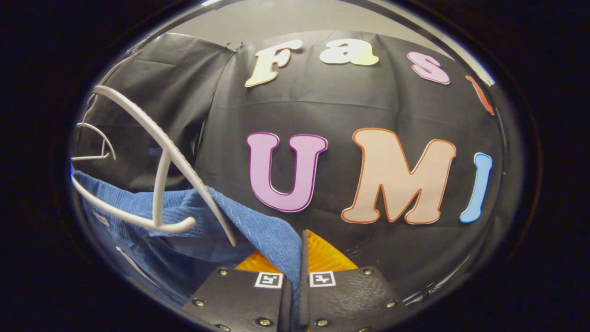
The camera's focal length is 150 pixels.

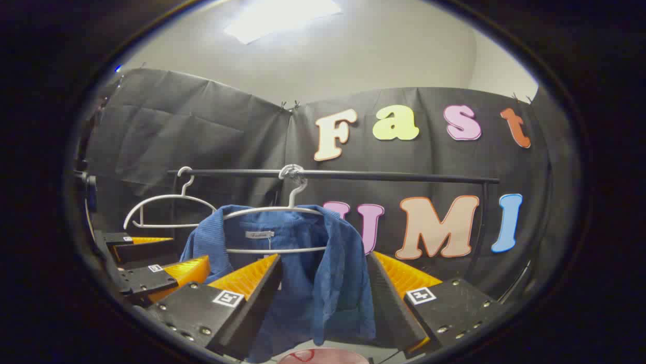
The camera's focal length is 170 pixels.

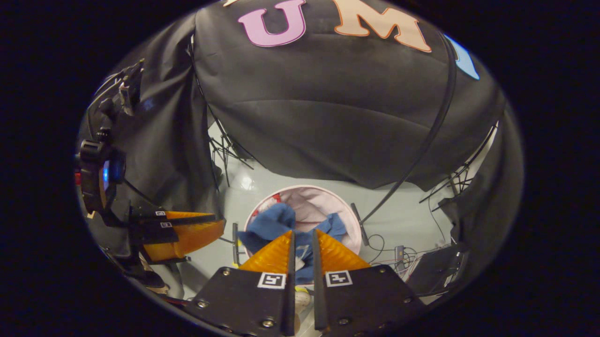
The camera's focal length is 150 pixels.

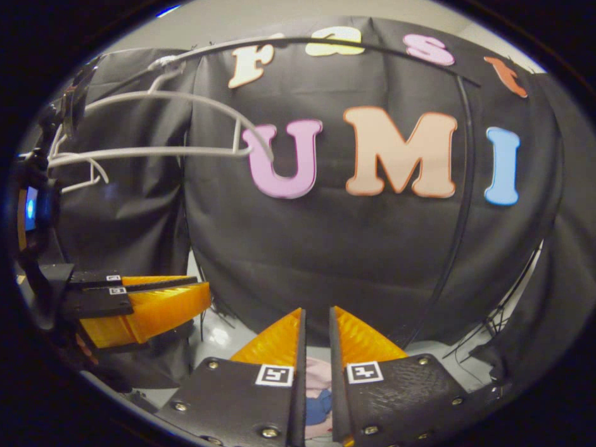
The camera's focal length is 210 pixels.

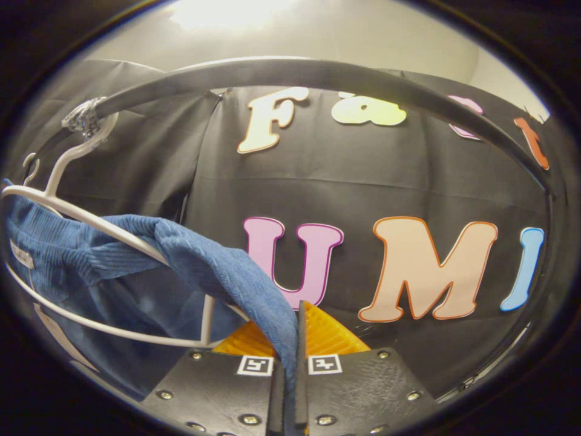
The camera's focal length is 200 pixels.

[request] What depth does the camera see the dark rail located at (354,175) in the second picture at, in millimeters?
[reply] 316
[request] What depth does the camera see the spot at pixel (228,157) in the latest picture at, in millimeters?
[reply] 680
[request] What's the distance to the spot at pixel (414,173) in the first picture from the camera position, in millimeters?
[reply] 314
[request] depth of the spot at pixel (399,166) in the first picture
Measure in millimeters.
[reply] 330
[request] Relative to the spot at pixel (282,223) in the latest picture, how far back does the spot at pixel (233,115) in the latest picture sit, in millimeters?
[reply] 204
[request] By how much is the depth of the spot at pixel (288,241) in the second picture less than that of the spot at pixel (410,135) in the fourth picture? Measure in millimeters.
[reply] 160
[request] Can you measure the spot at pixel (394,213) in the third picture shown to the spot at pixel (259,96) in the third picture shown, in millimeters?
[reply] 1153
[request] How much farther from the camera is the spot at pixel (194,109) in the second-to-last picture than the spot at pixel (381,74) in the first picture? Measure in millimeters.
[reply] 362
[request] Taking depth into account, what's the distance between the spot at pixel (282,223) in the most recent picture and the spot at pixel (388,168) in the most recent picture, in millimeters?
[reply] 329
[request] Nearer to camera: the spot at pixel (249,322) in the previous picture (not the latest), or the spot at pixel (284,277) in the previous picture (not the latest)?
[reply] spot at pixel (284,277) in the previous picture (not the latest)
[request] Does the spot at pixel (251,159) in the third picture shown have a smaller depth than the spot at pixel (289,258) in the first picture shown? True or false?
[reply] False.
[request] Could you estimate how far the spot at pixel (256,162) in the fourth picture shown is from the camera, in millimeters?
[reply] 696
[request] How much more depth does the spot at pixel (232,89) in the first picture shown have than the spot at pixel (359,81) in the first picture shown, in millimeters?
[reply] 225
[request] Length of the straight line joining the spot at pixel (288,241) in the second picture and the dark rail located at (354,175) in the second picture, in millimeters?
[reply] 198
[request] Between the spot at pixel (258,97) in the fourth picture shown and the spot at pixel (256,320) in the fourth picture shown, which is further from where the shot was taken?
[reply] spot at pixel (256,320) in the fourth picture shown
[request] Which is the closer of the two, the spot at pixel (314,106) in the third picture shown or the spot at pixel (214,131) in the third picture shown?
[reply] spot at pixel (314,106) in the third picture shown
